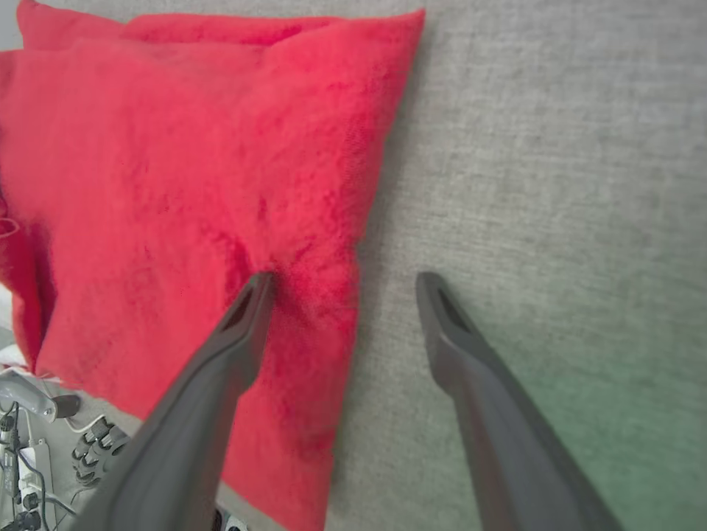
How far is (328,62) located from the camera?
0.316 ft

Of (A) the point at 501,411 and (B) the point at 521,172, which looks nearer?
(A) the point at 501,411

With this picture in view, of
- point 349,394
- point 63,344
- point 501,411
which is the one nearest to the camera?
point 501,411

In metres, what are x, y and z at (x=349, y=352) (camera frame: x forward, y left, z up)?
(0.109, 0.001, -0.026)

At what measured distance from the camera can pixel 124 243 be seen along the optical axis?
0.391 feet

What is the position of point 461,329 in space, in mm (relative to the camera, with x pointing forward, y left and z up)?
(84, -25, -15)

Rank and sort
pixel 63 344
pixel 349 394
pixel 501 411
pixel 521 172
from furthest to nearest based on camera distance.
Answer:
pixel 63 344 → pixel 349 394 → pixel 521 172 → pixel 501 411

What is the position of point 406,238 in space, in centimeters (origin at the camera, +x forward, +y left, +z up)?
(10.2, -1.5, 0.8)

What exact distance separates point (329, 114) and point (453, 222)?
0.044 metres

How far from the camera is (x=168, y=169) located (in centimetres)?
11.4

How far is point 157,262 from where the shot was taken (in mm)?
118

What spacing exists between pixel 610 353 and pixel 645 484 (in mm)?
30

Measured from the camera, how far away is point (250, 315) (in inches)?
3.43

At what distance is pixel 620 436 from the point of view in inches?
3.19

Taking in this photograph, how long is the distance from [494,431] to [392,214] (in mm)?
60

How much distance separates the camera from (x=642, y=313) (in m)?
0.079

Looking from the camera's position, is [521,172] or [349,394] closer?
[521,172]

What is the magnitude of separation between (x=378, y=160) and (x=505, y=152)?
1.28 inches

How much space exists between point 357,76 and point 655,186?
7.4cm

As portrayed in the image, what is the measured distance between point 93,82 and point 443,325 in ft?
0.480

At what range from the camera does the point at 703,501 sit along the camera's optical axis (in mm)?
74

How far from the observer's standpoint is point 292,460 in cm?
11.4

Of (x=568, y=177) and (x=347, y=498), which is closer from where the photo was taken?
(x=568, y=177)
